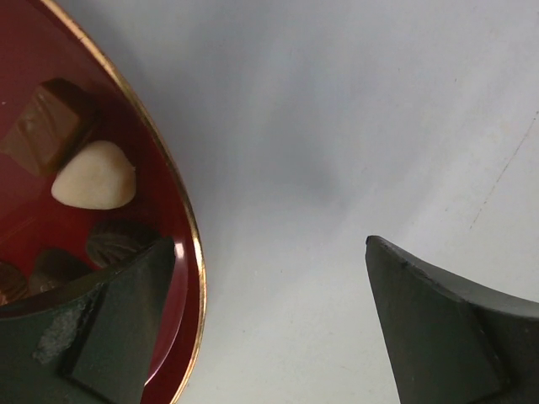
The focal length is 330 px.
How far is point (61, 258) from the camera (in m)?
0.157
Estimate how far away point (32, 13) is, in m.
0.124
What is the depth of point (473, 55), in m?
0.151
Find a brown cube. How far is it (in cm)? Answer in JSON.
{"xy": [46, 126], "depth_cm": 12.7}
